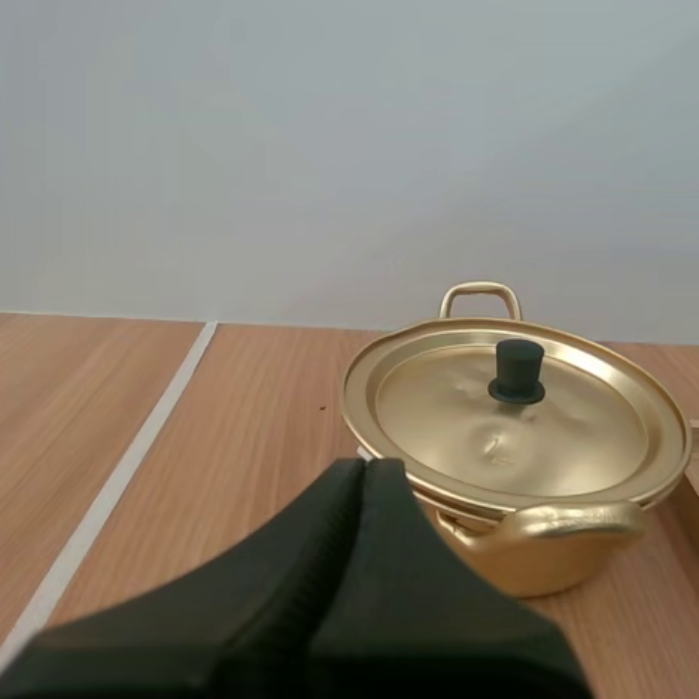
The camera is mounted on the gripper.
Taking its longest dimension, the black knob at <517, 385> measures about 0.030 metres.
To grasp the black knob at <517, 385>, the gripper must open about 0.020 metres.
